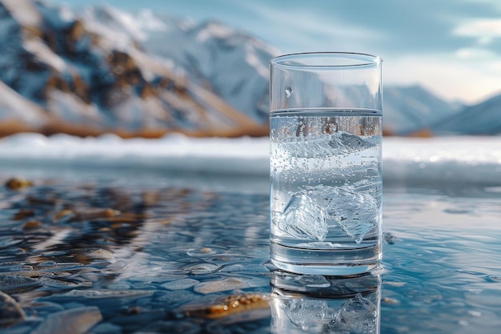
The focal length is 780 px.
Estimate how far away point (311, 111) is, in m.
0.49
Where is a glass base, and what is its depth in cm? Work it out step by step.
Pixel: (326, 259)
Opposite edges: (271, 259), (380, 260)
Size in pixels = sqrt((380 - 271)^2 + (260 - 259)^2) = 109 px
Actual size: about 6.7 cm
Distance = focal length * actual size / size in pixels = 780 * 6.7 / 109 = 47.9 cm
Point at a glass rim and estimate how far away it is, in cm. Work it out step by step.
Pixel: (326, 56)
Opposite edges: (270, 60), (382, 58)
Size in pixels = sqrt((382 - 270)^2 + (60 - 58)^2) = 112 px
Actual size: about 7.1 cm
Distance = focal length * actual size / size in pixels = 780 * 7.1 / 112 = 49.4 cm
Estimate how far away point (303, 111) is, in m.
0.49
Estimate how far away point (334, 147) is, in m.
0.48
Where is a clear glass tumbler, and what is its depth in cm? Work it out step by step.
Pixel: (326, 162)
Opposite edges: (326, 54), (326, 275)
Size in pixels = 275 - 54 = 221 px
Actual size: about 13.8 cm
Distance = focal length * actual size / size in pixels = 780 * 13.8 / 221 = 48.7 cm
